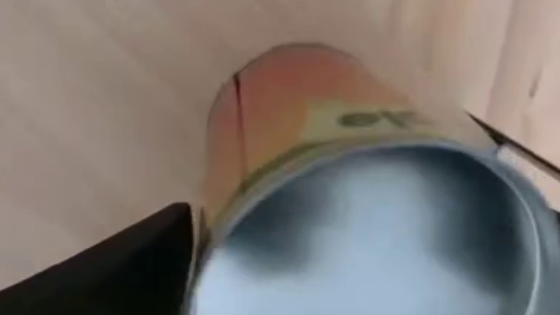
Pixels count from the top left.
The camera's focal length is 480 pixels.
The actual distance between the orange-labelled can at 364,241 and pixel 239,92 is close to 3 inches.
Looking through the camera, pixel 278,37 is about 7 inches away.
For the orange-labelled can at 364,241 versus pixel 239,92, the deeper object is pixel 239,92.
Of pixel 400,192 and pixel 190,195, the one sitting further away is pixel 190,195.
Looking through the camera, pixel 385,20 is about 8 inches away.
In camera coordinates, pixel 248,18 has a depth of 6 inches.
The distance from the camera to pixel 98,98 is 7 inches.
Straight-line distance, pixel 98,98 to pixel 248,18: 2 inches.
